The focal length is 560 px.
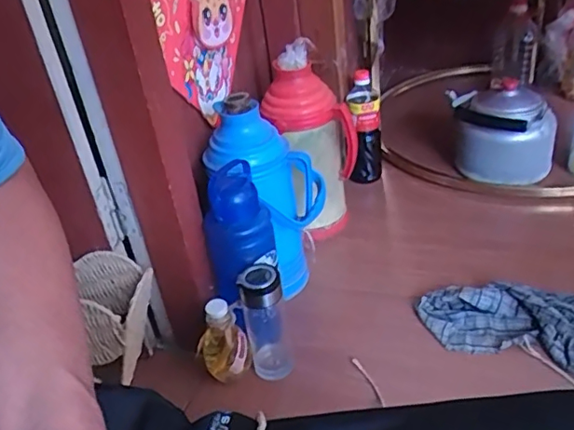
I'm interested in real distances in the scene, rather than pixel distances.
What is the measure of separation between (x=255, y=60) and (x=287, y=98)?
5.93 inches

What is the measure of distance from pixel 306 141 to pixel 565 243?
1.780 ft

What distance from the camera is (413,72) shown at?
191.5 centimetres

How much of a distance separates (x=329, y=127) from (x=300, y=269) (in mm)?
271

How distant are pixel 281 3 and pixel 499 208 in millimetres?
635

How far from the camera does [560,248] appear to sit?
3.583 ft

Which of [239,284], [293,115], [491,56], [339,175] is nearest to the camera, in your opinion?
[239,284]

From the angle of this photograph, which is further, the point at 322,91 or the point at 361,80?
the point at 361,80

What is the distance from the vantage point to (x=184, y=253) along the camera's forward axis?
83.9cm

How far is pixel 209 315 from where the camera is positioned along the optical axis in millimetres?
846

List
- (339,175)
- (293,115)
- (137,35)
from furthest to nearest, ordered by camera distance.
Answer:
(339,175)
(293,115)
(137,35)

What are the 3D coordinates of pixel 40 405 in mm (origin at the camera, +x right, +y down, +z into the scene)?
(-119, 92, 270)

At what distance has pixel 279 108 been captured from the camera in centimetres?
105.2

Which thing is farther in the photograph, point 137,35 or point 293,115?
point 293,115

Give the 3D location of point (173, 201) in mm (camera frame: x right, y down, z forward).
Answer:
(-160, -19, 794)

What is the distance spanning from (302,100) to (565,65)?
0.996 m

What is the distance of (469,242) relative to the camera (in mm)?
1137

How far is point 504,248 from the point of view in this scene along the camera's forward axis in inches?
44.05

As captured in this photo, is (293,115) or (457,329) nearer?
(457,329)

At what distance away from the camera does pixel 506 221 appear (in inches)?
45.99

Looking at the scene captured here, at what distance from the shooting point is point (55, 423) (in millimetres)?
265

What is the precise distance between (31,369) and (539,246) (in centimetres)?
103.1

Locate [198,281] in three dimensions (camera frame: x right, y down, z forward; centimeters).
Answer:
(-13.7, 10.4, 87.1)
